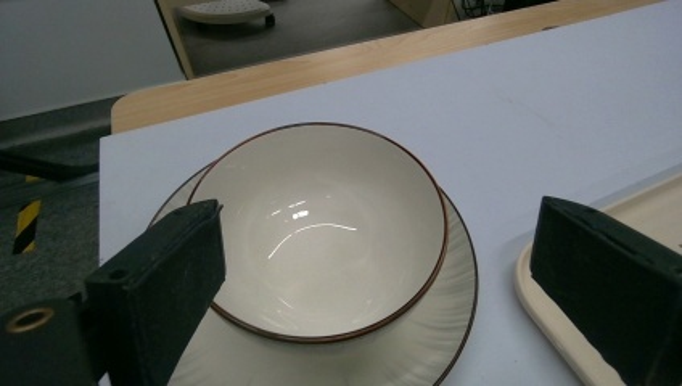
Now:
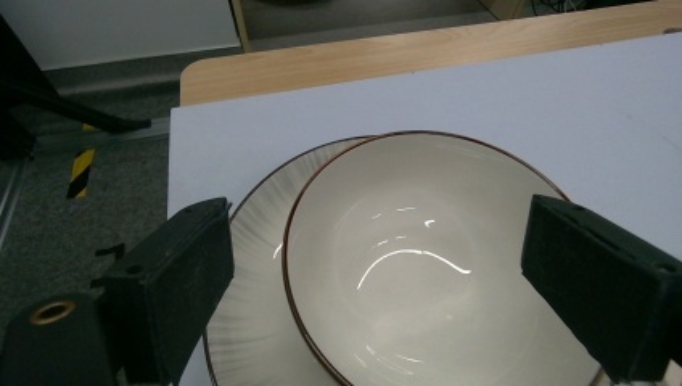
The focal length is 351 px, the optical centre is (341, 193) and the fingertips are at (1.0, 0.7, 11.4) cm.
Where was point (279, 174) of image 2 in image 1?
[195, 178]
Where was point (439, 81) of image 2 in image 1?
[348, 87]
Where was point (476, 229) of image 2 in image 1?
[371, 203]
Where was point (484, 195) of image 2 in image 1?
[374, 173]
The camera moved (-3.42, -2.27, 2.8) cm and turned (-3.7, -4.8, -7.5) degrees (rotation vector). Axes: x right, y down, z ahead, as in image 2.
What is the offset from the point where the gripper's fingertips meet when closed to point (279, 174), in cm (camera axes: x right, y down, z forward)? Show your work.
Same point in image 1: (195, 178)
Lens distortion: small
Corrected for the turn = (195, 178) rotated by (3.7, 4.8, 7.5) degrees = (232, 139)
Parallax in x = 232 - 279 = -47 px
Pixels from centre = 232 - 341 = -109 px
Depth = (focal length × move right - pixels from centre × move ahead) / parallax = (351 × (-3.42) - (-109) × 2.8) / (-47) = (-1200.42 - (-305.2)) / (-47) = -895.22 / (-47) = 19.0 cm
Right of the camera = (x - centre x) × depth / focal length = (279 - 341) × 19.0 / 351 = -3.4 cm
Down from the camera = (y - centre y) × depth / focal length = (174 - 193) × 19.0 / 351 = -1.0 cm
From the fingertips = (right, down, depth) - fingertips = (-3.4, -1.0, 19.0) - (1.0, 0.7, 11.4) = (-4.4, -1.7, 7.6) cm
Would the fingertips close on that exact spot? no
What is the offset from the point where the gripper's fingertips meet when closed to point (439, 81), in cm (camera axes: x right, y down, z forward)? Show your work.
Same point in image 1: (348, 87)
Lens distortion: small
Corrected for the turn = (348, 87) rotated by (3.7, 4.8, 7.5) degrees = (394, 65)
Parallax in x = 394 - 439 = -45 px
Pixels from centre = 394 - 341 = 53 px
Depth = (focal length × move right - pixels from centre × move ahead) / parallax = (351 × (-3.42) - 53 × 2.8) / (-45) = (-1200.42 - 148.4) / (-45) = -1348.82 / (-45) = 30.0 cm
Right of the camera ≈ 8.5 cm
Down from the camera ≈ -9.7 cm
From the fingertips = (right, down, depth) - fingertips = (8.5, -9.7, 30.0) - (1.0, 0.7, 11.4) = (7.5, -10.4, 18.6) cm
Would the fingertips close on that exact spot? no
